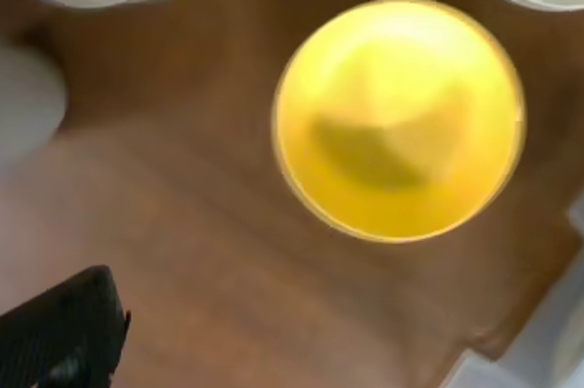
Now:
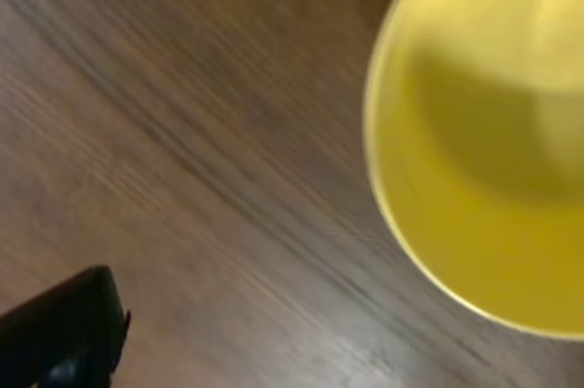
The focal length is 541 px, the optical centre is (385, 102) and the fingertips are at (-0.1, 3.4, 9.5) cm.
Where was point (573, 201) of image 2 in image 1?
[417, 178]
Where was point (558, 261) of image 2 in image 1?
[407, 206]
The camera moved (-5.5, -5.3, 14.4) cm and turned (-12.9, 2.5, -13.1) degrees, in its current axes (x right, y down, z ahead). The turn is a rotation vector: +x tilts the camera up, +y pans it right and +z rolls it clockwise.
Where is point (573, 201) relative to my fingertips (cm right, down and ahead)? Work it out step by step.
Same point in image 1: (417, 178)
Lens distortion: small
Corrected for the turn = (417, 178) rotated by (12.9, -2.5, 13.1) degrees = (389, 59)
Disparity in x = 389 − 573 = -184 px
Pixels from centre = 389 − 385 = 4 px
Depth = (focal length × move right − pixels from centre × move ahead) ÷ disparity = (541 × (-5.5) − 4 × 14.4) ÷ (-184) = (-2975.5 − 57.6) ÷ (-184) = -3033.1 ÷ (-184) = 16.5 cm
Right of the camera = (x − centre x) × depth ÷ focal length = (573 − 385) × 16.5 ÷ 541 = 5.7 cm
Down from the camera = (y − centre y) × depth ÷ focal length = (201 − 102) × 16.5 ÷ 541 = 3.0 cm
Offset = (right, down, depth) − fingertips = (5.7, 3.0, 16.5) − (-0.1, 3.4, 9.5) = (5.8, -0.4, 7.0) cm
Would closing now pinch that exact spot? no
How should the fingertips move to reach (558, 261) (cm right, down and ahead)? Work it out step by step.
Same point in image 1: (407, 206)
Lens distortion: small
Corrected for the turn = (407, 206) rotated by (12.9, -2.5, 13.1) degrees = (373, 84)
Disparity in x = 373 − 558 = -185 px
Pixels from centre = 373 − 385 = -12 px
Depth = (focal length × move right − pixels from centre × move ahead) ÷ disparity = (541 × (-5.5) − (-12) × 14.4) ÷ (-185) = (-2975.5 − (-172.8)) ÷ (-185) = -2802.7 ÷ (-185) = 15.1 cm
Right of the camera = (x − centre x) × depth ÷ focal length = (558 − 385) × 15.1 ÷ 541 = 4.8 cm
Down from the camera = (y − centre y) × depth ÷ focal length = (261 − 102) × 15.1 ÷ 541 = 4.4 cm
Offset = (right, down, depth) − fingertips = (4.8, 4.4, 15.1) − (-0.1, 3.4, 9.5) = (4.9, 1.0, 5.6) cm
Would closing now pinch that exact spot? no
